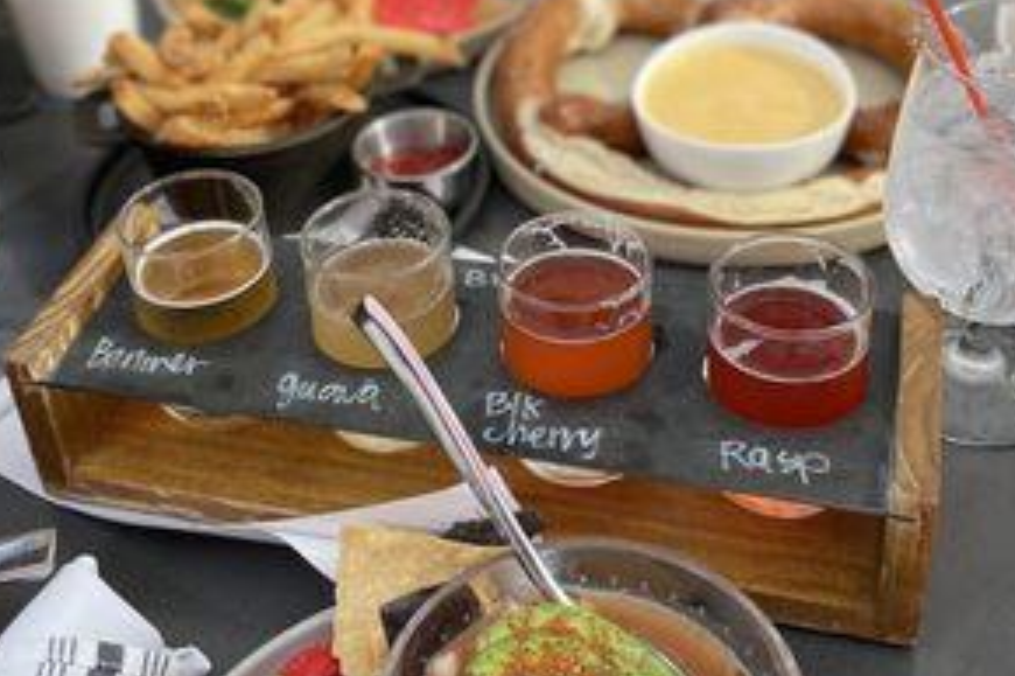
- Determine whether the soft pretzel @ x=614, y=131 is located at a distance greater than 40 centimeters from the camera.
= yes
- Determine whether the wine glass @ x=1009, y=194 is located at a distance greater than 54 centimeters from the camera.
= yes
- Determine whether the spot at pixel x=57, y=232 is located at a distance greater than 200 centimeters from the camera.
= no
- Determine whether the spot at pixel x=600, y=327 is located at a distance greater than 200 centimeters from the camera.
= no
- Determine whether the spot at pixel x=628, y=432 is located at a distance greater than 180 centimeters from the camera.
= no
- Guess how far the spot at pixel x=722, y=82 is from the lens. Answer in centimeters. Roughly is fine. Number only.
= 98
